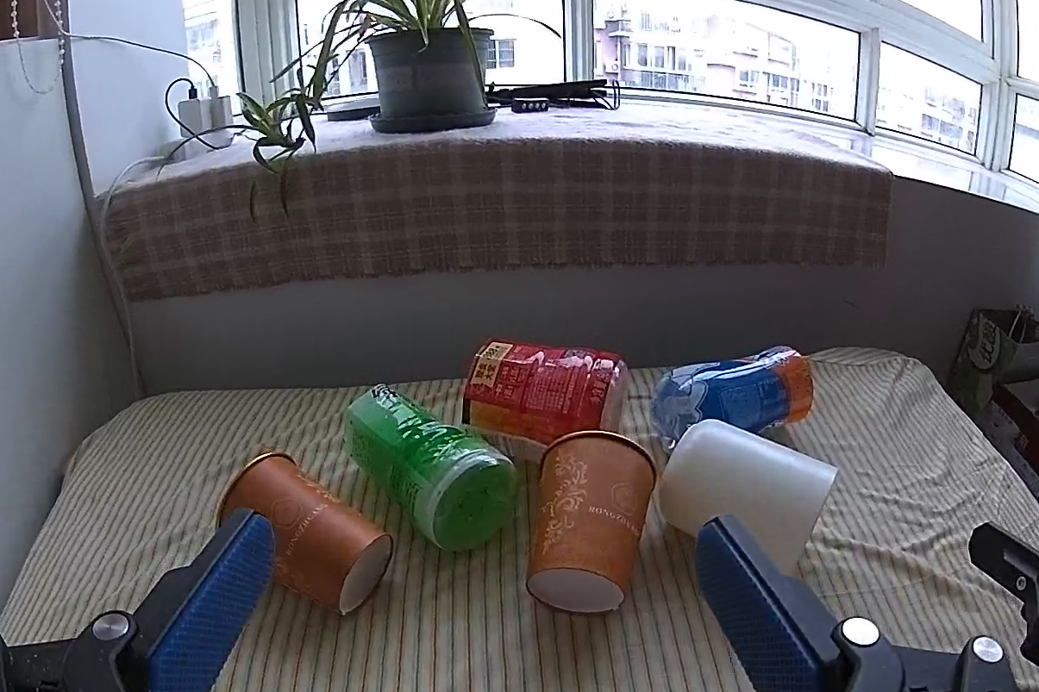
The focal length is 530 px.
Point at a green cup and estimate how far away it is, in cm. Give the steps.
Pixel: (429, 466)
Edges: (394, 498), (465, 427)
Size in the image = √((465 - 394)² + (498 - 427)²) = 100 px
Physical size ≈ 5.7 cm
Depth = focal length · physical size / size in the image = 530 · 5.7 / 100 = 30.2 cm
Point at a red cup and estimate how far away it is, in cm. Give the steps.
Pixel: (546, 389)
Edges: (463, 396), (622, 410)
Size in the image = √((622 - 463)² + (410 - 396)²) = 160 px
Physical size ≈ 10.0 cm
Depth = focal length · physical size / size in the image = 530 · 10.0 / 160 = 33.1 cm
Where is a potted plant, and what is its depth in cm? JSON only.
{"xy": [429, 74], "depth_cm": 49.7}
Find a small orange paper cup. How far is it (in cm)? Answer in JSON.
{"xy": [304, 544], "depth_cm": 24.6}
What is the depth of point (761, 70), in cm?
106.6
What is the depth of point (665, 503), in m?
0.28
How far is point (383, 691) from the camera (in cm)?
22.4
